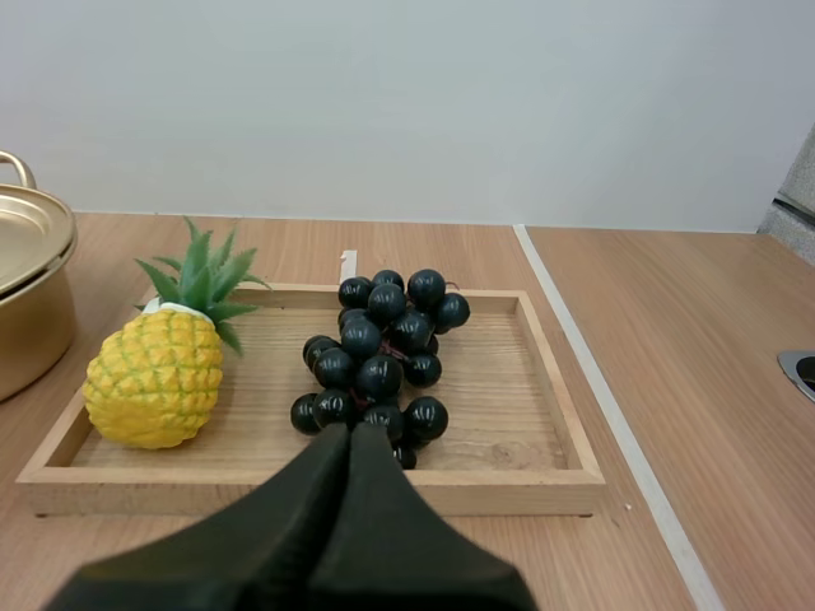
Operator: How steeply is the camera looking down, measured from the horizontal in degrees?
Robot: 35°
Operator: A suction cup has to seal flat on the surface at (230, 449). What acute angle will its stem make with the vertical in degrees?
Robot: 1°
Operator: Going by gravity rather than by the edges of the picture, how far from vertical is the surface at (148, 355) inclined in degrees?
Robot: 79°
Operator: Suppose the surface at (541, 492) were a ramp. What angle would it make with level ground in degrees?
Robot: 85°
